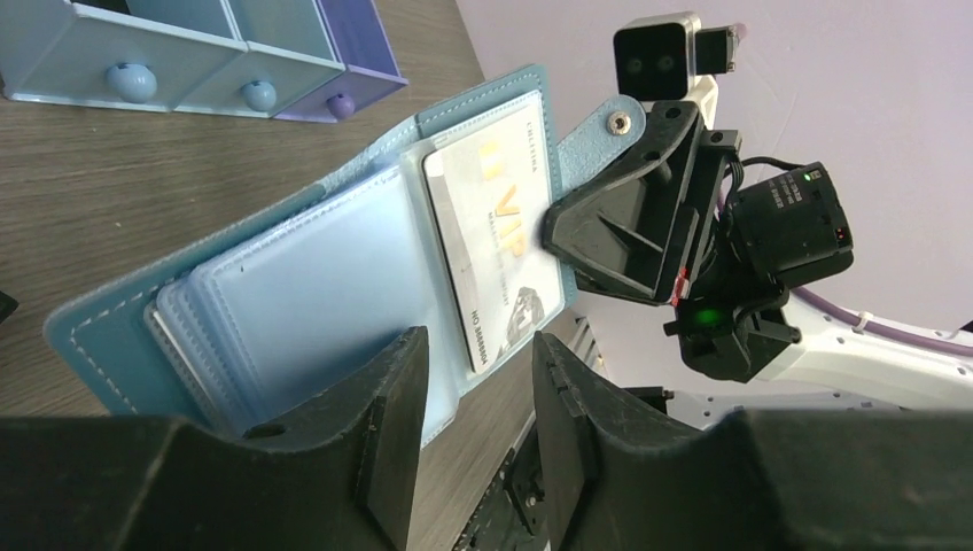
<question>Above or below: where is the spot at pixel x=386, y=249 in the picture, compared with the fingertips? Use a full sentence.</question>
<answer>The spot at pixel x=386, y=249 appears above the fingertips in the picture.</answer>
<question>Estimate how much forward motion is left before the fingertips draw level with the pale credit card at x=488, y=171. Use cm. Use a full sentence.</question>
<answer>The axial distance from the jaws to the pale credit card at x=488, y=171 is 4.5 cm.</answer>
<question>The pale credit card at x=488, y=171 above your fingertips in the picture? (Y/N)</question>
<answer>Y.</answer>
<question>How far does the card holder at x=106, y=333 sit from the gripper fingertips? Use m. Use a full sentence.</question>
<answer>From the end effector fingertips to the card holder at x=106, y=333 it is 0.089 m.</answer>
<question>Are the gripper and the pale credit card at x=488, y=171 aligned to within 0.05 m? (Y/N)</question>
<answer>Y</answer>
